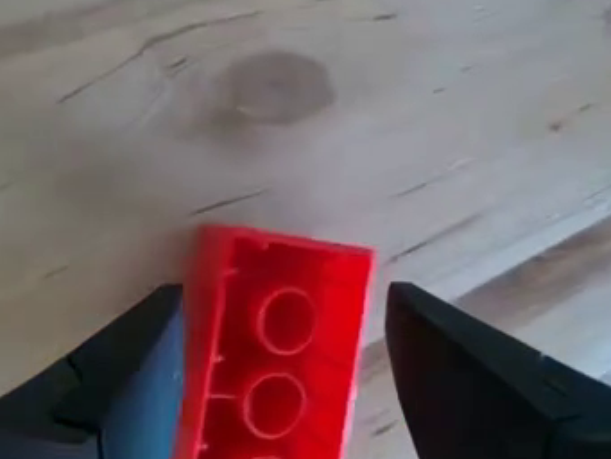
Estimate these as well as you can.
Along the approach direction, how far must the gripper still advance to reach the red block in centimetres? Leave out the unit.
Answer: 1.2
